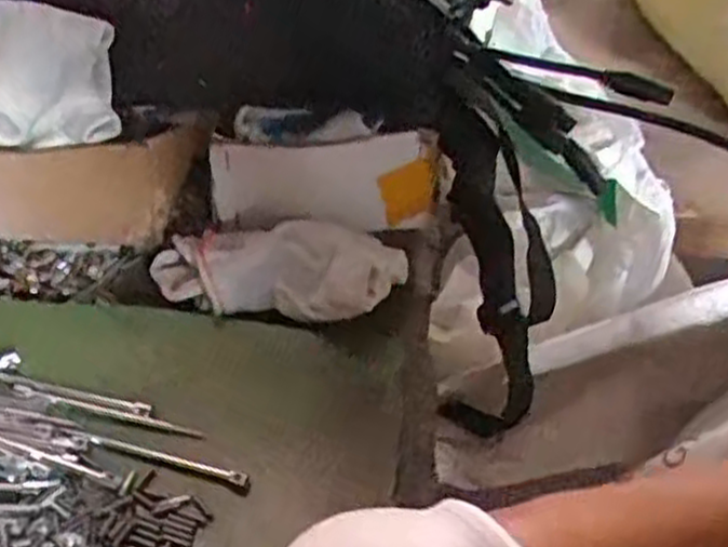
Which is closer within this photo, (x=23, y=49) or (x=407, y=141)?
(x=23, y=49)

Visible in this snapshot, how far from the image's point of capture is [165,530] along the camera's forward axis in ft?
1.103

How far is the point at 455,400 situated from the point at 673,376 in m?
0.164

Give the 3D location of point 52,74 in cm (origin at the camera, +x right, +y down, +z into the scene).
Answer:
(-14.9, -9.5, 40.2)

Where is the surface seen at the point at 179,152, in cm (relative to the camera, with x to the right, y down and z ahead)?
(-9.8, -6.4, 44.9)

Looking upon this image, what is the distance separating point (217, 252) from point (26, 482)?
5.69 inches

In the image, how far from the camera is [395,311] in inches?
16.99

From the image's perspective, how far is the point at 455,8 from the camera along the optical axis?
432 mm

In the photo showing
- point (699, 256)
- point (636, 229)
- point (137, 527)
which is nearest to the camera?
point (137, 527)

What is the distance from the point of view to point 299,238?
42.7cm

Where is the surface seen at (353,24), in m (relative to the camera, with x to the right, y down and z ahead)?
(-0.006, -0.128, 0.444)

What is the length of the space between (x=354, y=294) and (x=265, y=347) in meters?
0.051

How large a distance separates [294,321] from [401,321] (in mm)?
54

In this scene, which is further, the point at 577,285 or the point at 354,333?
the point at 577,285

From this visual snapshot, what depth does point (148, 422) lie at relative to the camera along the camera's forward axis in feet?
1.229

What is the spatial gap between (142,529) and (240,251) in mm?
149

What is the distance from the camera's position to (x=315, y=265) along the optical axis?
42.5 cm

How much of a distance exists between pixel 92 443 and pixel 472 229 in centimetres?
25.2

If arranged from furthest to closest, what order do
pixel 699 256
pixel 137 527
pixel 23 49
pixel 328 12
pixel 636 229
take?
1. pixel 699 256
2. pixel 636 229
3. pixel 328 12
4. pixel 23 49
5. pixel 137 527

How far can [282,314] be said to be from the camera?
42.7cm

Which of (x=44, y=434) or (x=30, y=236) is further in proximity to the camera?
(x=30, y=236)

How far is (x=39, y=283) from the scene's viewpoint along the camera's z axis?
17.53 inches

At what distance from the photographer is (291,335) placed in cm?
41.6
